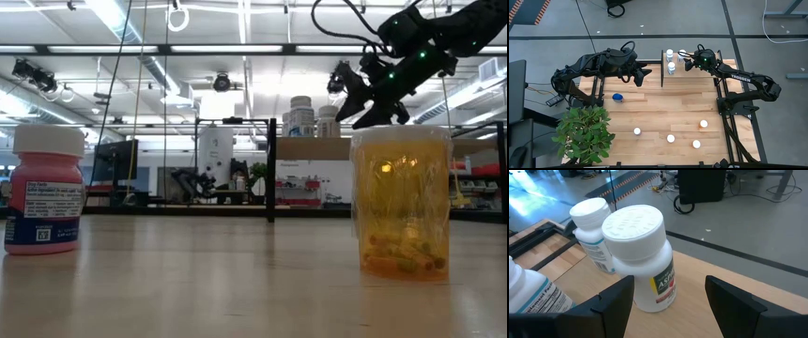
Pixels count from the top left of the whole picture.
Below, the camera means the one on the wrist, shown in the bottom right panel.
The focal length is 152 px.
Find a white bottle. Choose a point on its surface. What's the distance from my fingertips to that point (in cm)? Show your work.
Where the fingertips would meet: at (671, 281), depth ~ 10.9 cm
White bottle: at (645, 258), depth ~ 10.4 cm
Ahead = object depth - fingertip depth = 10.4 - 10.9 = -0.5 cm
Right of the fingertips ~ -1.9 cm
Down from the fingertips ~ -1.6 cm
Total distance = sqrt(ahead**2 + right**2 + down**2) = sqrt((-0.5)**2 + (-1.9)**2 + (-1.6)**2) = 2.5 cm
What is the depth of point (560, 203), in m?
3.138
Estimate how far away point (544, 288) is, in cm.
13.1
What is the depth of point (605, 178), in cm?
386.6
